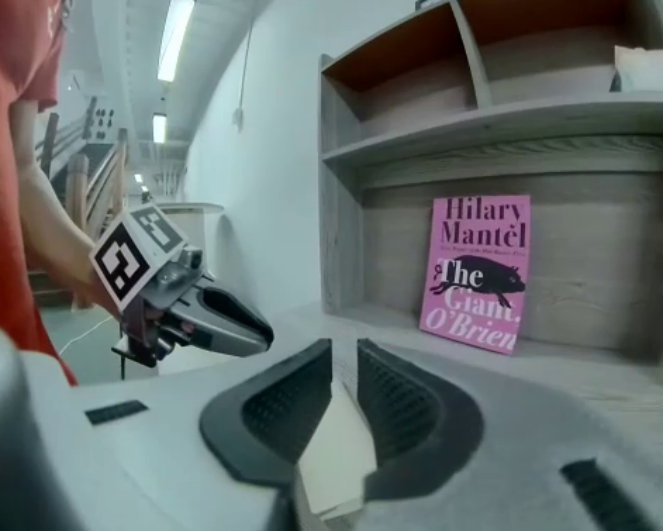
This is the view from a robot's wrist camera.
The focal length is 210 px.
measured depth of the point at column 270, row 178 = 89.8 cm.
camera-to-point at column 342, row 430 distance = 20.6 cm.
the point at column 249, row 213 distance to camera = 113.7 cm.
sensor-to-point at column 513, row 266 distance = 25.4 cm.
the point at column 508, row 68 compared to the point at column 209, row 238, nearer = The point at column 508, row 68.
the point at column 529, row 227 distance from viewpoint = 23.4 cm.
